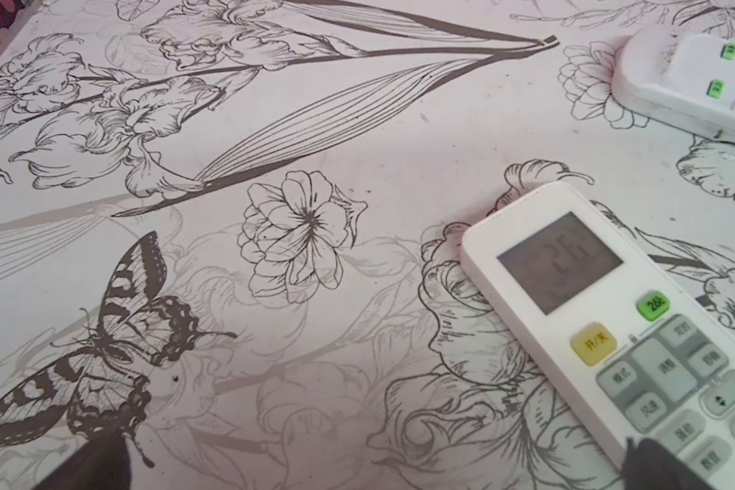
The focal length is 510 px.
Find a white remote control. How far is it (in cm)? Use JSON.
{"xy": [646, 366], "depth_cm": 15.8}
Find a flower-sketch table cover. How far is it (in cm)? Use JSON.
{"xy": [162, 244], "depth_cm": 21.7}
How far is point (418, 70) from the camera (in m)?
0.281
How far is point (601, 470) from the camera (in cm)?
15.6
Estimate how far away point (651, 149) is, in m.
0.236
